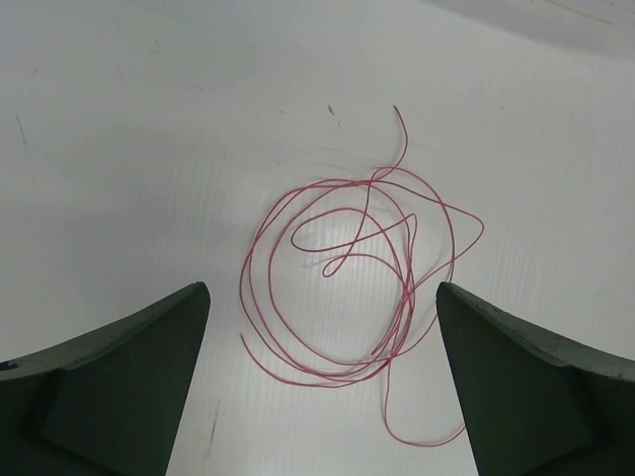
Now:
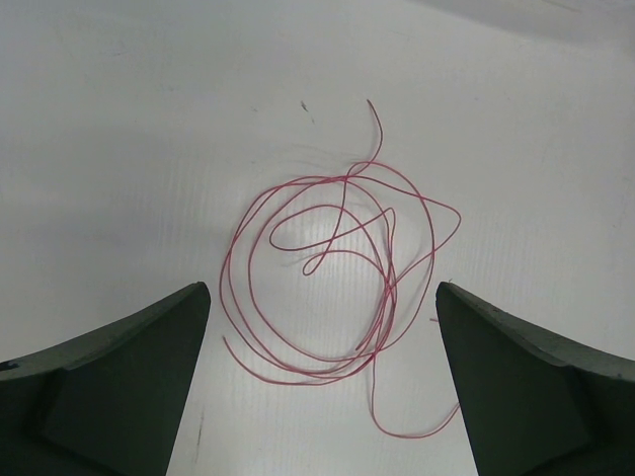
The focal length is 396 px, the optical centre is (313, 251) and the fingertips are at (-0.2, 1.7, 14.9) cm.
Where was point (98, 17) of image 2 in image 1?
[134, 16]
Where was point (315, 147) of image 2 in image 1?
[340, 150]
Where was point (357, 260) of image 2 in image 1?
[377, 265]
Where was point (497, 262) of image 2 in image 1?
[518, 273]
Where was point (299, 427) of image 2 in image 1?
[311, 429]
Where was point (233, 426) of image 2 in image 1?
[246, 424]
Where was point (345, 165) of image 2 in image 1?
[369, 169]
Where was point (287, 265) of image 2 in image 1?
[307, 266]
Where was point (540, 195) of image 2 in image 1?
[563, 209]
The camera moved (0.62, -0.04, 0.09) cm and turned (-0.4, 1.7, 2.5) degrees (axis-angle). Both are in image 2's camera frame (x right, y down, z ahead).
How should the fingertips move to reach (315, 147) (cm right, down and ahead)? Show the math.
In image 1: (340, 150)
Lens distortion: small
Without the rotation = (340, 150) rotated by (0.4, -1.7, -2.5) degrees = (324, 146)
Shift in x = 324 - 315 = 9 px, too small to triangulate
Depth ≈ 27.0 cm
Right of the camera = (x - centre x) × depth / focal length = (315 - 313) × 27.0 / 396 = 0.1 cm
Down from the camera = (y - centre y) × depth / focal length = (147 - 251) × 27.0 / 396 = -7.1 cm
Offset = (right, down, depth) - fingertips = (0.1, -7.1, 27.0) - (-0.2, 1.7, 14.9) = (0.3, -8.8, 12.1) cm
Would closing now pinch that exact spot? no
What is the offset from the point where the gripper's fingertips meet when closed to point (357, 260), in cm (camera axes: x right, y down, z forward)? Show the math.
In image 1: (377, 265)
Lens distortion: small
Without the rotation = (377, 265) rotated by (0.4, -1.7, -2.5) degrees = (365, 260)
Shift in x = 365 - 357 = 8 px, too small to triangulate
Depth ≈ 28.5 cm
Right of the camera = (x - centre x) × depth / focal length = (357 - 313) × 28.5 / 396 = 3.2 cm
Down from the camera = (y - centre y) × depth / focal length = (260 - 251) × 28.5 / 396 = 0.6 cm
Offset = (right, down, depth) - fingertips = (3.2, 0.6, 28.5) - (-0.2, 1.7, 14.9) = (3.4, -1.1, 13.6) cm
Would closing now pinch that exact spot? no
